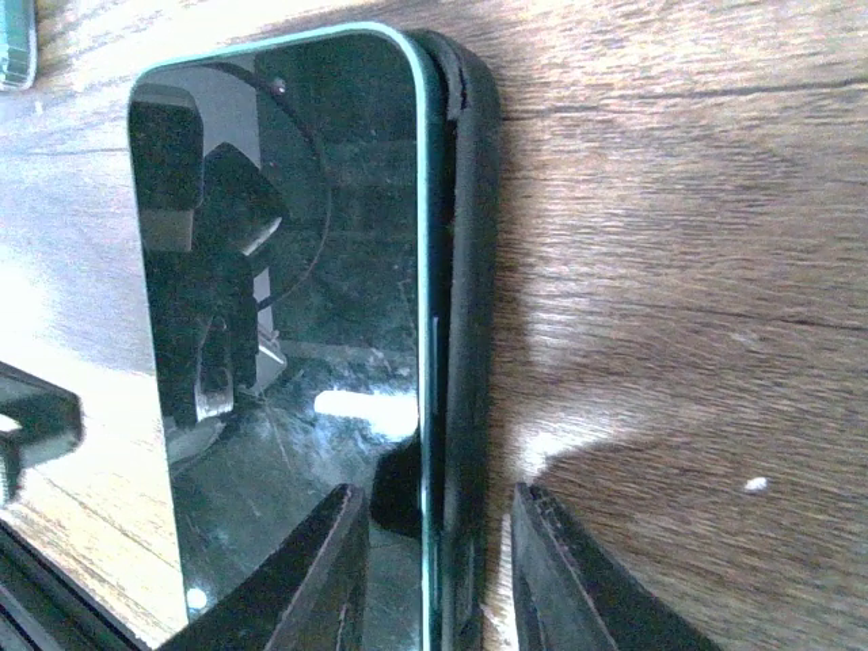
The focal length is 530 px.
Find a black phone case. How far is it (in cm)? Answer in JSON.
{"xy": [468, 82], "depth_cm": 8.0}
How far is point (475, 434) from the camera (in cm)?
9.2
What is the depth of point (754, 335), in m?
0.074
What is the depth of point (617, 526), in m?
0.089
